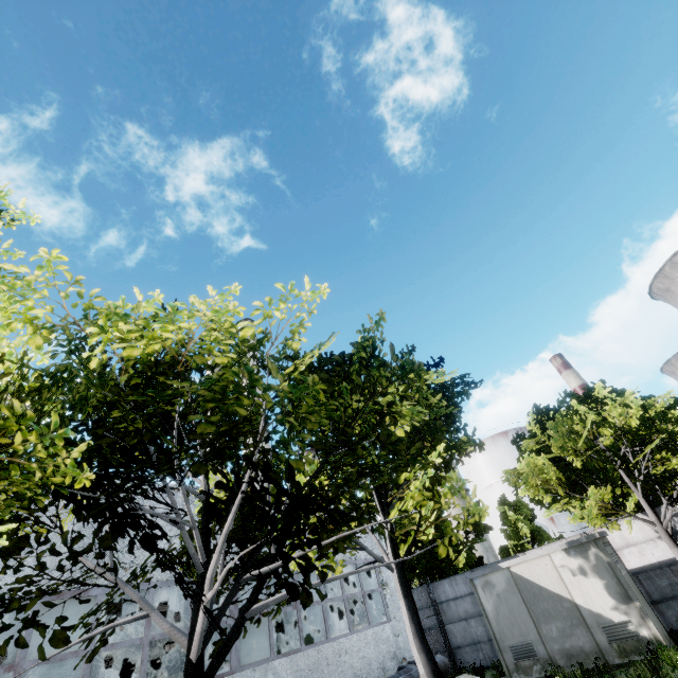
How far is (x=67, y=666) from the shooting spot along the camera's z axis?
81.4 ft

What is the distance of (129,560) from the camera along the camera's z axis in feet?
31.6

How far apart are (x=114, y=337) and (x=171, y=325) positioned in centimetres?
109

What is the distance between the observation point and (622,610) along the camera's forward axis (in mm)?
11352

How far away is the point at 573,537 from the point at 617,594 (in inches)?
166

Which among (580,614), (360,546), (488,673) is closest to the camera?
(360,546)

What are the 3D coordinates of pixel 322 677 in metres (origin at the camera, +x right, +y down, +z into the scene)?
(-0.56, 11.59, 11.61)

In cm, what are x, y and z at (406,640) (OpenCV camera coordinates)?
(301, 1349, 1517)

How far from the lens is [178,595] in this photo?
22.2 metres

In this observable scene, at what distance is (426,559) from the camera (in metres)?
21.4

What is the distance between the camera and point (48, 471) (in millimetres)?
3623

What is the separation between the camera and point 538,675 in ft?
39.8

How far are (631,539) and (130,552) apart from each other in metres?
19.1

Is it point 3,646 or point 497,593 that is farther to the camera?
point 497,593

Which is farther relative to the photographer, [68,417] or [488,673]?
[488,673]

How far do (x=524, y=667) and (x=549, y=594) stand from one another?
271 centimetres

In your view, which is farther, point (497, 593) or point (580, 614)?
point (497, 593)

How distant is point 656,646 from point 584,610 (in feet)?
6.23

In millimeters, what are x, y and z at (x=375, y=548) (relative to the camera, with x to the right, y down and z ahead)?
(1851, 10598, 17172)

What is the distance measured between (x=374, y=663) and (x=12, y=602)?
45.4ft

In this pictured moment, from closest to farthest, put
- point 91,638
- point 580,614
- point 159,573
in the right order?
point 91,638, point 159,573, point 580,614

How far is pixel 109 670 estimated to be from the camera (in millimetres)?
15422

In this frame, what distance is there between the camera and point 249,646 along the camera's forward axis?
21.1m
